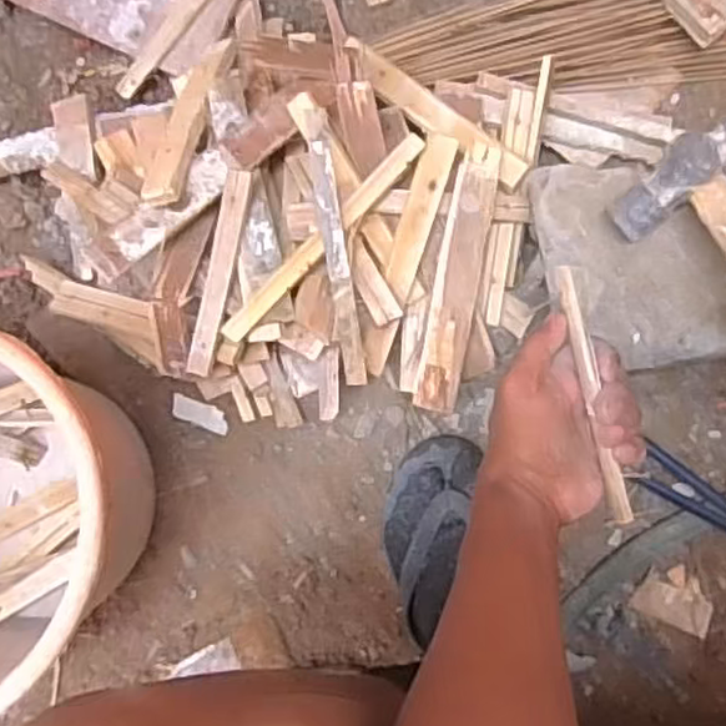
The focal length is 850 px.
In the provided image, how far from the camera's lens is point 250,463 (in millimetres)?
759

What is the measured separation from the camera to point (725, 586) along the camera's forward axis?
2.307 ft

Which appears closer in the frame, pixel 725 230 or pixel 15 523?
pixel 725 230

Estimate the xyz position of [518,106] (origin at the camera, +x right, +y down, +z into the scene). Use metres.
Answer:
(0.131, -0.216, 0.698)

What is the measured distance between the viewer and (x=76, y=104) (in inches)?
30.97

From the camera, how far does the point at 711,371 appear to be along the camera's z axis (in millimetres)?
708

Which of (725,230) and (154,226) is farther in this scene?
(154,226)

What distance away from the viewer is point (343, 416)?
29.21 inches

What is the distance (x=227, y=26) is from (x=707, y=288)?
1.687 ft

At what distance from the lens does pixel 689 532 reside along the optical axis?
2.328ft

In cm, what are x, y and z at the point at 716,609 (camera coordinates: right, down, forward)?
(29.8, 20.7, 70.3)

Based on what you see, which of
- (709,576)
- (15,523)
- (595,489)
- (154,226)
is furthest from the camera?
(15,523)

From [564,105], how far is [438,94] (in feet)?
0.36

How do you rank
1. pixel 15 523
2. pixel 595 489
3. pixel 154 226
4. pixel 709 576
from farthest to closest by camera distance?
1. pixel 15 523
2. pixel 709 576
3. pixel 154 226
4. pixel 595 489

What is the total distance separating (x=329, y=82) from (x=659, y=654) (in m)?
0.55

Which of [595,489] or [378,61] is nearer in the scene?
[595,489]

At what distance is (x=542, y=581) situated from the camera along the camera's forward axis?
454 millimetres

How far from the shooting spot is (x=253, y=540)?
0.77 metres

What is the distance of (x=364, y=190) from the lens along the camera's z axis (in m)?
0.65

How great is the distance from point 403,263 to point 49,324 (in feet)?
1.21

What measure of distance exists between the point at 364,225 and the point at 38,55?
44.7 centimetres

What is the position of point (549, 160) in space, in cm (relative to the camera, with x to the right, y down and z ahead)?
(16.4, -17.9, 72.9)

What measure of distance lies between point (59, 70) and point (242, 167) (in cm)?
34.1
